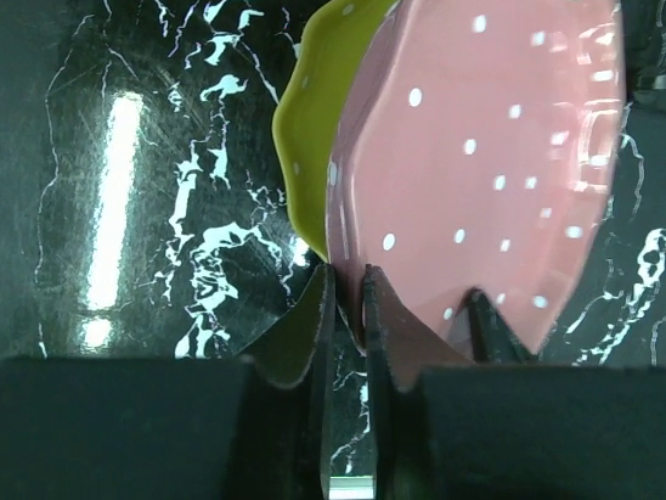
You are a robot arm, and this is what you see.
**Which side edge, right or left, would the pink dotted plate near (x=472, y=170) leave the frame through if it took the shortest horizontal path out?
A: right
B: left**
A

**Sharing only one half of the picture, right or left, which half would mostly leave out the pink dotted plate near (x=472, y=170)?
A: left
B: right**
A

